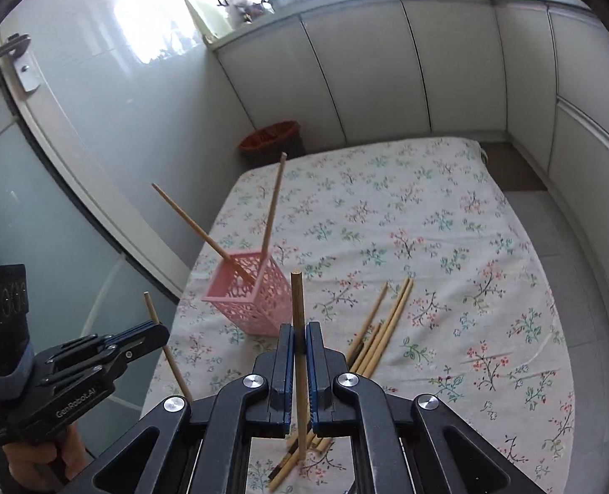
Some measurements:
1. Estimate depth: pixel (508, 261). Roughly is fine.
27 cm
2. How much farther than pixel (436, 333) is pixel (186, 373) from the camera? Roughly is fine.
7 cm
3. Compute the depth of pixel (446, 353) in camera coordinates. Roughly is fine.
24 cm
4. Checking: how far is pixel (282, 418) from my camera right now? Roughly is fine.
6 cm
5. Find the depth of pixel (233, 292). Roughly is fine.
34 cm
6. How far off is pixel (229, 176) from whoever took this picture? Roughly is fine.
94 cm
